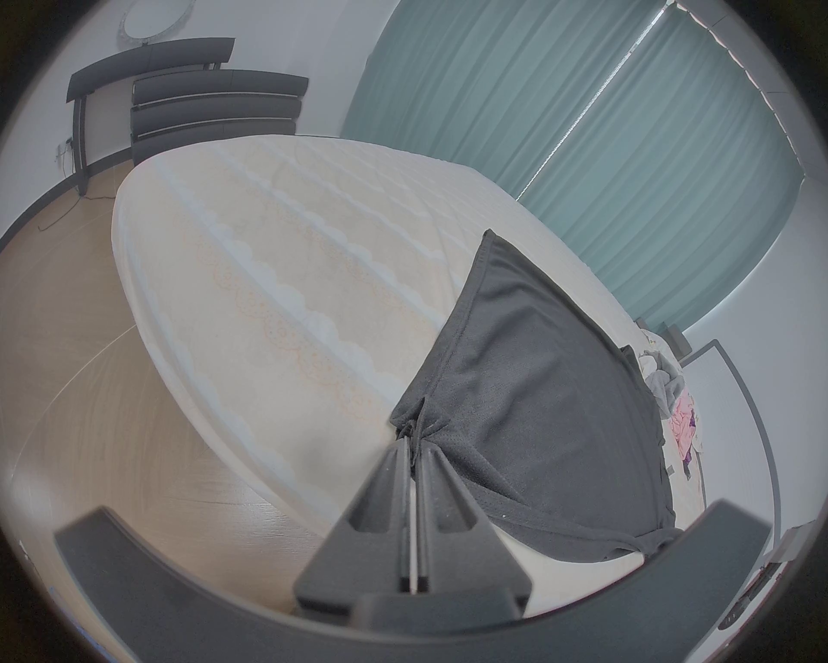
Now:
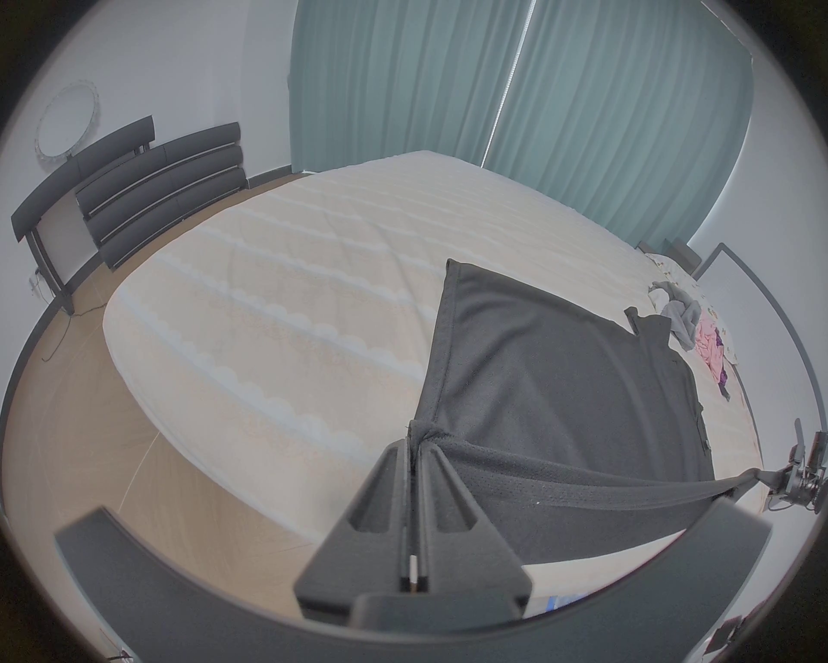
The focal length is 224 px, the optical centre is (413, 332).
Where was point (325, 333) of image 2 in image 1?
[359, 253]
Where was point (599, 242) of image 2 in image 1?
[604, 300]
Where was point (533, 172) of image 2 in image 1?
[561, 222]
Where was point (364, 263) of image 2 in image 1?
[406, 220]
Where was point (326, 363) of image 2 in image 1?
[353, 277]
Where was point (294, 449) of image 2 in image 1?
[290, 343]
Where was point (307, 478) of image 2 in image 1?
[294, 379]
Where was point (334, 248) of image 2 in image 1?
[380, 198]
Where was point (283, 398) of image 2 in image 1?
[297, 289]
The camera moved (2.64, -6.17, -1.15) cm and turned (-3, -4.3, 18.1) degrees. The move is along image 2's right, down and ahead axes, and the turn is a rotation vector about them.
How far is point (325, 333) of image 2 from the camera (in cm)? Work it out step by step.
Match in image 1: (359, 253)
Lens distortion: small
Corrected for the turn = (359, 253) rotated by (3, 4.3, -18.1) degrees = (352, 260)
Parallax in y = 260 − 333 = -73 px
Pixels from centre = 260 − 332 = -72 px
Depth = (focal length × move down − pixels from centre × move ahead) / parallax = (224 × (-6.17) − (-72) × (-1.15)) / (-73) = (-1382.08 − 82.8) / (-73) = -1464.88 / (-73) = 20.1 cm
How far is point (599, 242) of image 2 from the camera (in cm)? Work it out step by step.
Match in image 1: (604, 300)
Lens distortion: too large to triangulate
Depth ≈ 66.4 cm
